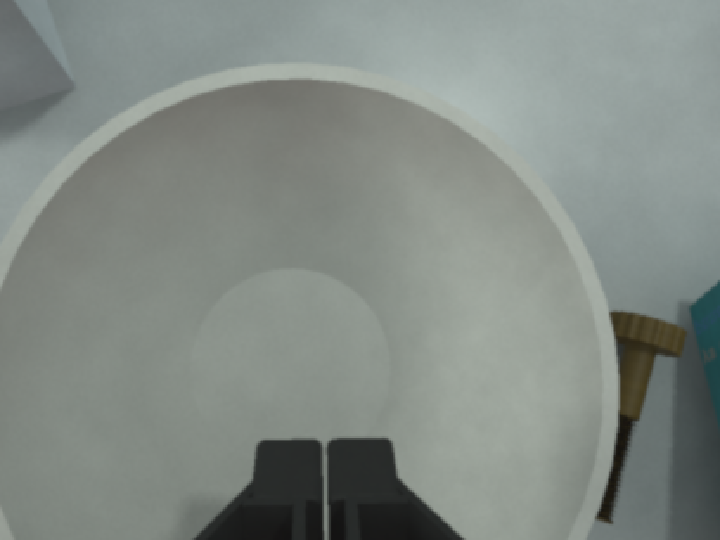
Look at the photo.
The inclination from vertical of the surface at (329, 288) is 89 degrees.
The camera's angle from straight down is 9 degrees.
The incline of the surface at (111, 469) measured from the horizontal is 53 degrees.
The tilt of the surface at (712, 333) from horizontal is 90 degrees.
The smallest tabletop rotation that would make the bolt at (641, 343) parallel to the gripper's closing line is 71 degrees.
